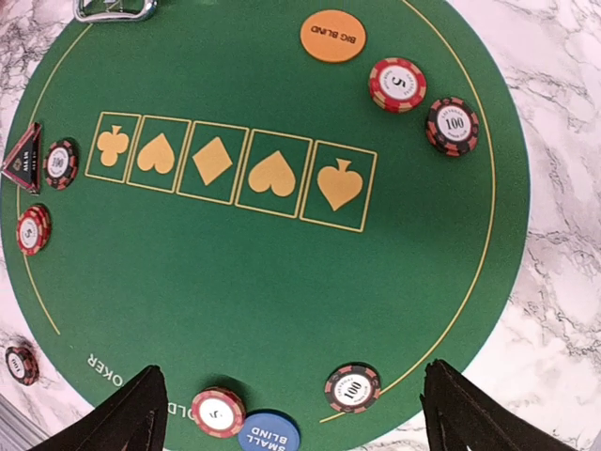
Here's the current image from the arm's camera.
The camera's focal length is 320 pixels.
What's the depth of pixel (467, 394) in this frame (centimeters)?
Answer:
Its depth is about 6.9 centimeters.
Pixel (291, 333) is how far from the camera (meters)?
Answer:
0.214 meters.
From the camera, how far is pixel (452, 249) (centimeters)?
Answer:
That's 20.9 centimeters.
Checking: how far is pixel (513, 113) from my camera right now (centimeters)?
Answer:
Depth: 20.8 centimeters.
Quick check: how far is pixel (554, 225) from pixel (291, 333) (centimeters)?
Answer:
approx 22.8 centimeters
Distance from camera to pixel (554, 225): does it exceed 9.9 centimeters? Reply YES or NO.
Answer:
YES
